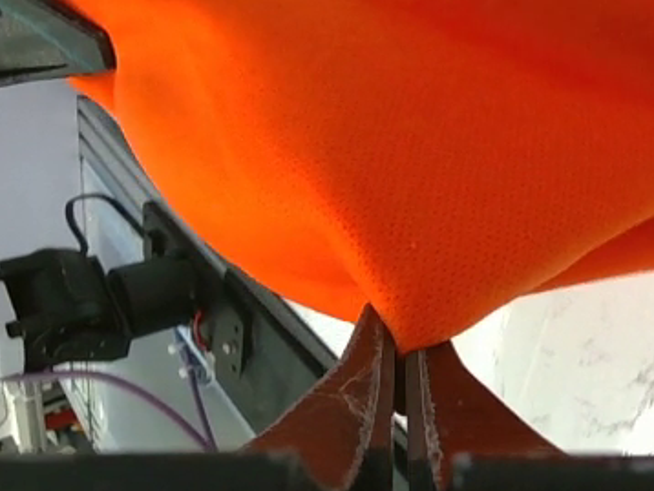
What's the range from the camera to the spot at [105, 59]?
A: 13.4 centimeters
B: 24.3 centimeters
C: 7.3 centimeters
B
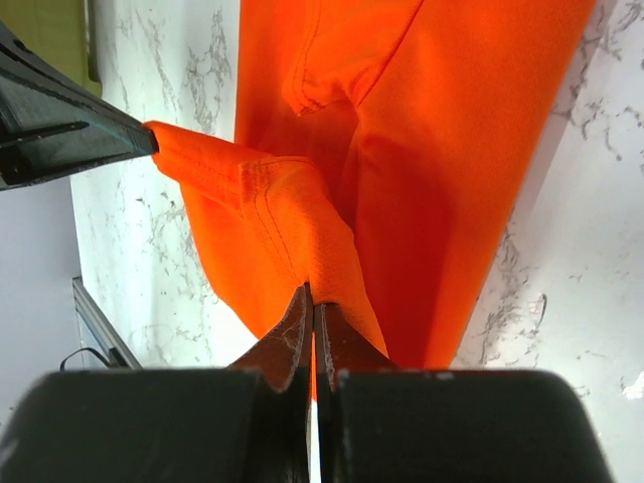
What's the range from the camera to the cloth @ [302, 221]?
A: 99.4 centimeters
B: 15.7 centimeters
C: 29.0 centimeters
D: 53.7 centimeters
B
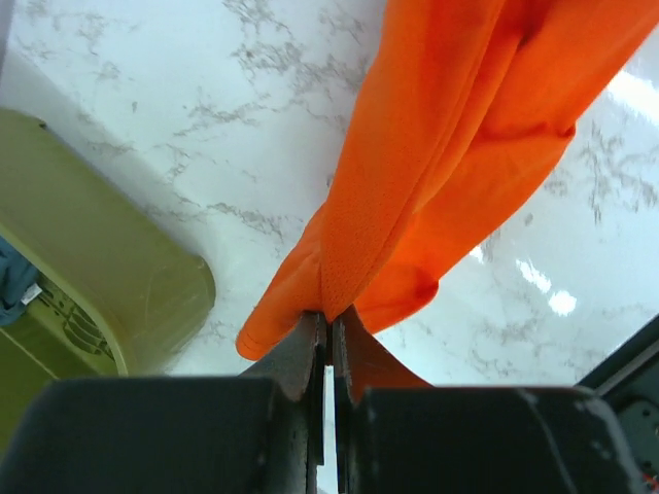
What's the range from the camera to the spot at [299, 43]?
A: 19.3 centimeters
B: 36.3 centimeters
C: 129.3 centimeters
D: 68.5 centimeters
B
